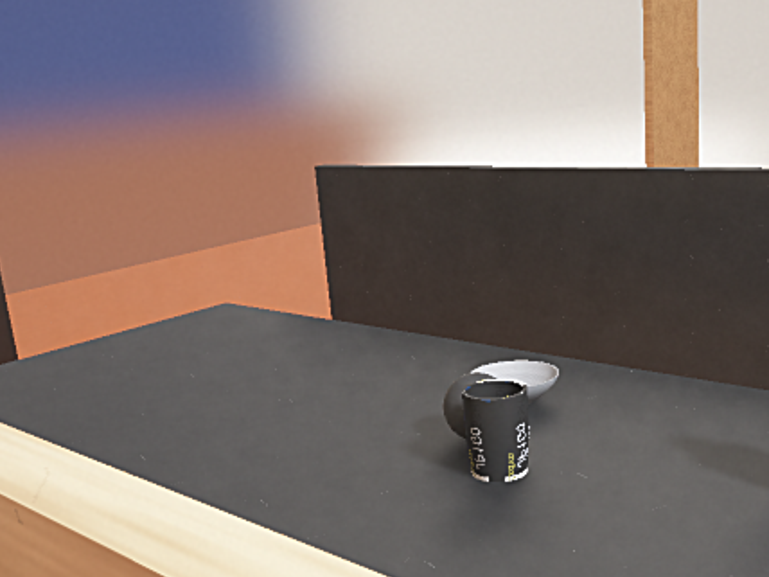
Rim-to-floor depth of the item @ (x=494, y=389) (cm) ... 6.7 centimetres
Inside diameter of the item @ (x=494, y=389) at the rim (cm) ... 4.7 centimetres
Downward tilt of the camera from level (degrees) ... 12 degrees
